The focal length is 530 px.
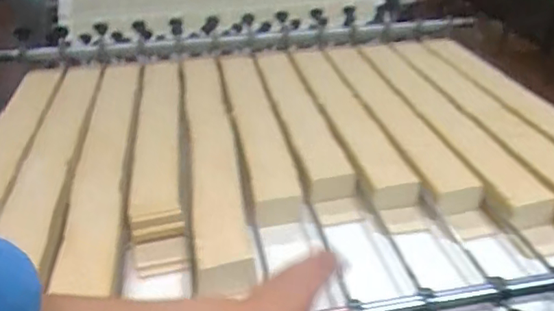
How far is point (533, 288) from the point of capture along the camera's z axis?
68.9cm

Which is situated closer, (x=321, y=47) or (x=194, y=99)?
(x=194, y=99)

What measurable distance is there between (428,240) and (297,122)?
36.4 centimetres

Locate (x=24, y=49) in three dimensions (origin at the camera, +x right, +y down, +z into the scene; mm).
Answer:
(-582, -244, 1229)

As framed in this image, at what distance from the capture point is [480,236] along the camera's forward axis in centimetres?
82.9

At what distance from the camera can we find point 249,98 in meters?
1.16

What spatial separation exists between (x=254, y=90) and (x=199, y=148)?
0.670 ft

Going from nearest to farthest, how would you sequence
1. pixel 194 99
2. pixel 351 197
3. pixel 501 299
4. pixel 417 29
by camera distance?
pixel 501 299 < pixel 351 197 < pixel 194 99 < pixel 417 29

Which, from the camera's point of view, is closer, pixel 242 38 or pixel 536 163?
pixel 536 163

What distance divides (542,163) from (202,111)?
26.71 inches

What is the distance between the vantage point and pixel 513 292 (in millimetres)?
681

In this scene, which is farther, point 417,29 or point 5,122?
point 417,29

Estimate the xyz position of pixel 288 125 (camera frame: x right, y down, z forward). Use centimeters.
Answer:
(2.4, -6.2, 108.0)

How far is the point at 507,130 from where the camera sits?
1022 millimetres

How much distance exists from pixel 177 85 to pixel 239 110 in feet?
0.55

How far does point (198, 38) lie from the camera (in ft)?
5.04

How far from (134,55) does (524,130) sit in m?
1.00

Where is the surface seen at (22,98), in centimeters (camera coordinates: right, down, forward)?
(-53.3, -11.9, 112.0)

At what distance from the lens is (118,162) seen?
2.970 feet

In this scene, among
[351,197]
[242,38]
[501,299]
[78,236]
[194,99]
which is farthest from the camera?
[242,38]

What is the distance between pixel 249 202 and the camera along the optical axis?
0.86 metres

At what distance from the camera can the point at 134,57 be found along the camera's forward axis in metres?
1.47

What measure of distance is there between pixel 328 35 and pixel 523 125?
0.60 meters
